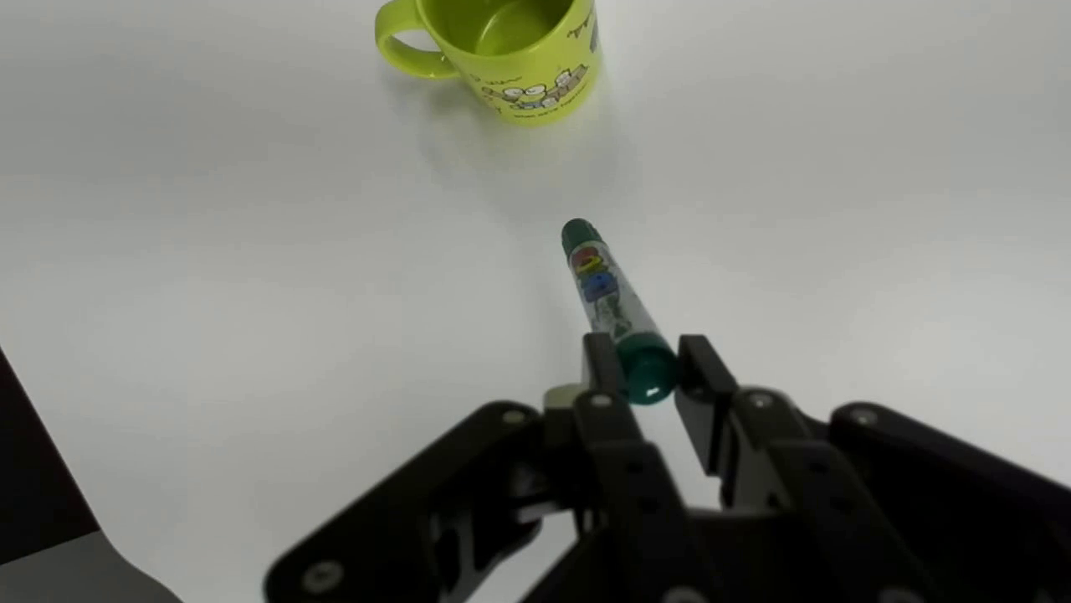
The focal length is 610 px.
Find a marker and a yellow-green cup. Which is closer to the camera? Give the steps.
Marker: at (619, 316), depth ≈ 17.8 cm
Yellow-green cup: at (537, 47), depth ≈ 27.8 cm
Compare the depths: 17.8 < 27.8
Answer: marker
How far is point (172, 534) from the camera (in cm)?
42.8
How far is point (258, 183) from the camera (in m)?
0.421
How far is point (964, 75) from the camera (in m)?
0.341
